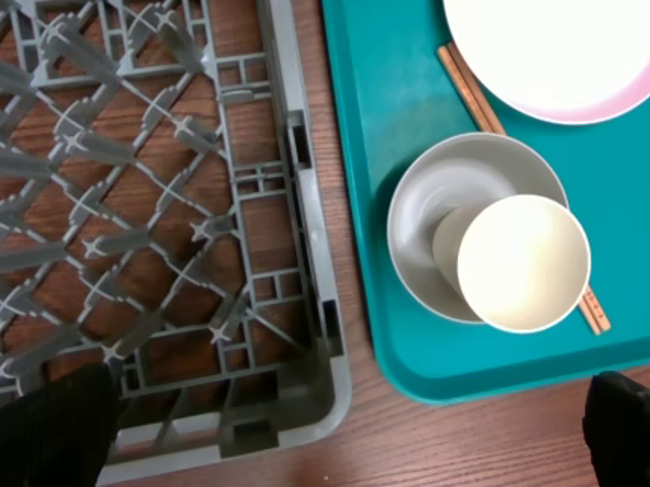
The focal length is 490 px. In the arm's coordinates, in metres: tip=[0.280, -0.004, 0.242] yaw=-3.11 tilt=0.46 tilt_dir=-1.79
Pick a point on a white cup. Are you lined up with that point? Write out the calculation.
White cup: at (511, 247)
Where the gripper would land: (315, 281)
Error right in the image ≈ 0.108 m
Error up in the image ≈ 0.017 m
Image right, in the arm's axes = (cos(yaw), sin(yaw)) = (cos(-3.11), sin(-3.11)) = (-1.000, -0.032)
Image up, in the arm's axes = (-sin(yaw), cos(yaw)) = (0.032, -1.000)
Move = error right · image right + error up · image up = 0.108 · (-1.000, -0.032) + 0.017 · (0.032, -1.000) = (-0.107, -0.020) m
Goal = tip + move = (0.280, -0.004) + (-0.107, -0.020) = (0.173, -0.024) m
Length of the move = √((-0.107)² + (-0.020)²) = 0.109 m
Lined up (within 0.02 m)? 0.109 ≥ 0.02, so no
